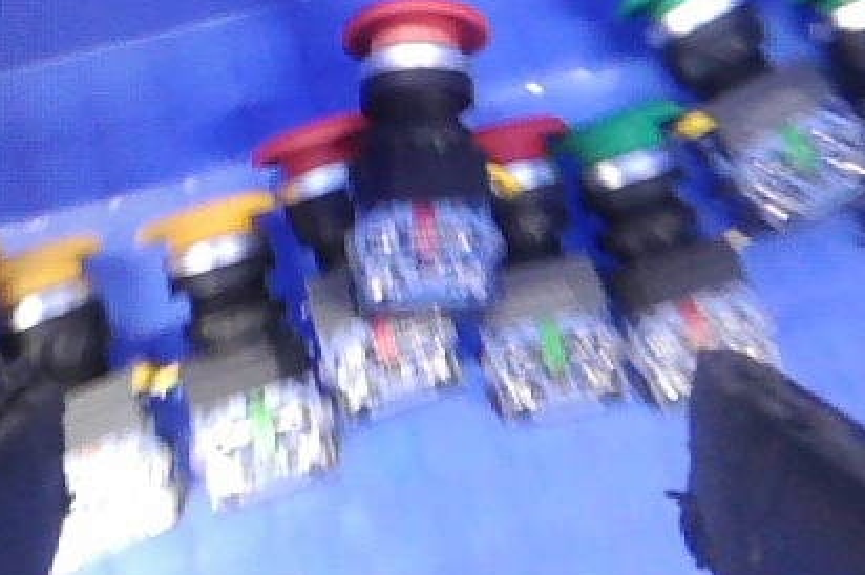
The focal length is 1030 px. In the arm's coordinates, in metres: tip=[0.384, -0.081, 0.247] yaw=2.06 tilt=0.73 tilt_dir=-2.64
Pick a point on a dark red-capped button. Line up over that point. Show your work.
Dark red-capped button: at (399, 19)
Going straight down, the gripper lands at: (345, 550)
Error right in the picture ≈ 0.010 m
Error up in the picture ≈ 0.121 m
Picture right, in the arm's axes = (cos(yaw), sin(yaw)) = (cos(2.06), sin(2.06)) = (-0.470, 0.883)
Picture up, in the arm's axes = (-sin(yaw), cos(yaw)) = (-0.883, -0.470)
Move = error right × picture right + error up × picture up = 0.010 × (-0.470, 0.883) + 0.121 × (-0.883, -0.470) = (-0.112, -0.048) m
Target = tip + move = (0.384, -0.081) + (-0.112, -0.048) = (0.272, -0.129) m
Length of the move = √((-0.112)² + (-0.048)²) = 0.122 m
Lined up before moving (within 0.02 m)? 0.122 ≥ 0.02, so no
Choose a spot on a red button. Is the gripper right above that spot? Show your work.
Red button: at (322, 141)
Going straight down, the gripper lands at: (345, 550)
Error right in the picture ≈ -0.009 m
Error up in the picture ≈ 0.098 m
Picture right, in the arm's axes = (cos(yaw), sin(yaw)) = (cos(2.06), sin(2.06)) = (-0.470, 0.883)
Picture up, in the arm's axes = (-sin(yaw), cos(yaw)) = (-0.883, -0.470)
Move = error right × picture right + error up × picture up = -0.009 × (-0.470, 0.883) + 0.098 × (-0.883, -0.470) = (-0.082, -0.054) m
Target = tip + move = (0.384, -0.081) + (-0.082, -0.054) = (0.302, -0.135) m
Length of the move = √((-0.082)² + (-0.054)²) = 0.098 m
Lined up (within 0.02 m)? 0.098 ≥ 0.02, so no
